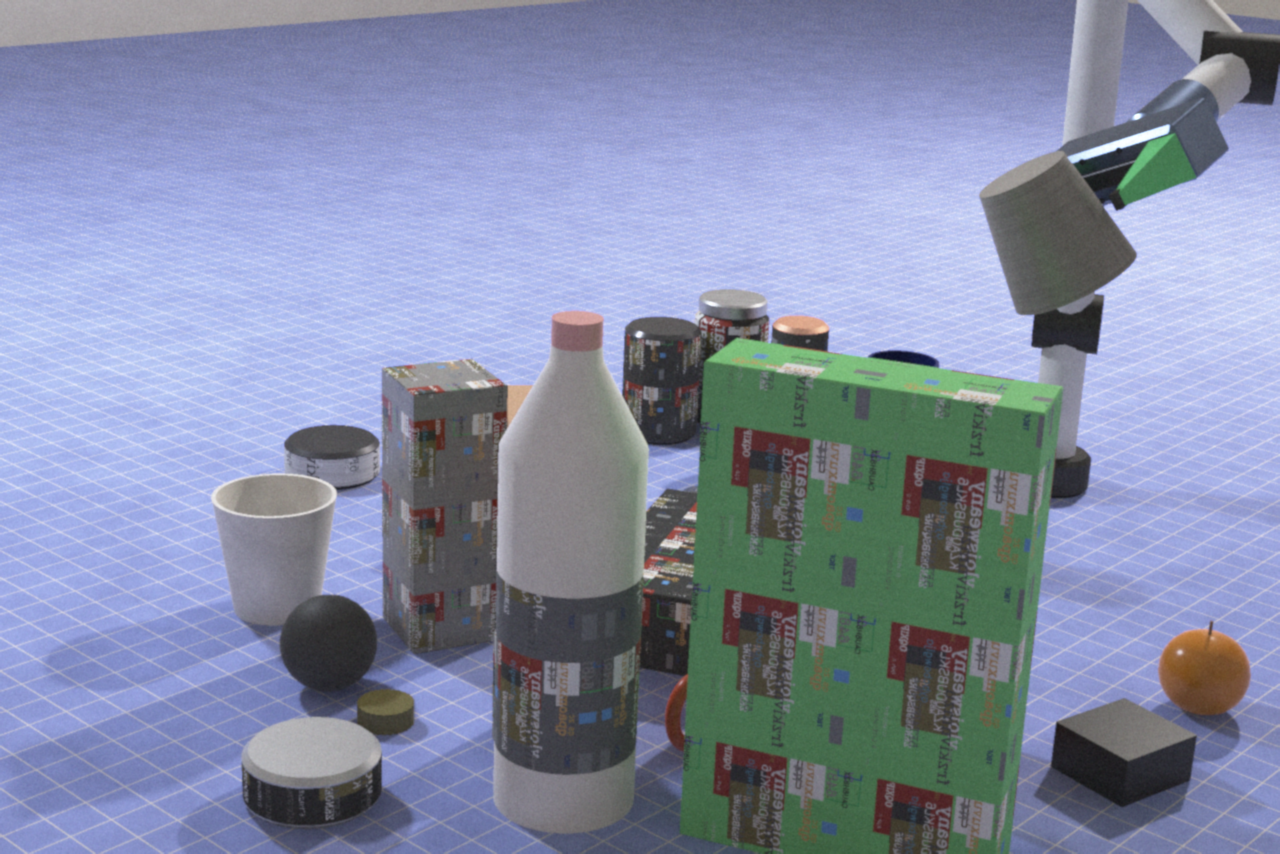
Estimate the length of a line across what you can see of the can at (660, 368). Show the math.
True span ~ 12.2 cm
Edges: (658, 444), (663, 317)
Apparent span = sqrt((663 - 658)**2 + (444 - 317)**2) = 127 px
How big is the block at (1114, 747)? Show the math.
True span ~ 8.7 cm
Edges: (1060, 720), (1182, 782)
Apparent span = sqrt((1182 - 1060)**2 + (782 - 720)**2) = 137 px
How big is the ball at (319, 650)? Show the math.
True span ~ 6.5 cm
Edges: (293, 677), (363, 608)
Apparent span = sqrt((363 - 293)**2 + (677 - 608)**2) = 98 px
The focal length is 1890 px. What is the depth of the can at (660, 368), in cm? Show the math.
Distance = focal length * true span / apparent span = 1890 * 12.2 / 127 = 181.6 cm
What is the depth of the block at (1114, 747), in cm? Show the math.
Distance = focal length * true span / apparent span = 1890 * 8.7 / 137 = 120.0 cm
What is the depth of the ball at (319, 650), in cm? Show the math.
Distance = focal length * true span / apparent span = 1890 * 6.5 / 98 = 125.4 cm
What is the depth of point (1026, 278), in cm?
129.5
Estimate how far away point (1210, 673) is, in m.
1.296
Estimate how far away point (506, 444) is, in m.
1.095
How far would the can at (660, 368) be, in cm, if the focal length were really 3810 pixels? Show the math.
Distance = focal length * true span / apparent span = 3810 * 12.2 / 127 = 366.0 cm
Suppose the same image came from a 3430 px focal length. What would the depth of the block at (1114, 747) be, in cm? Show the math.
Distance = focal length * true span / apparent span = 3430 * 8.7 / 137 = 217.8 cm
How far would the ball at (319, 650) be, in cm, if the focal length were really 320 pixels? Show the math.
Distance = focal length * true span / apparent span = 320 * 6.5 / 98 = 21.2 cm
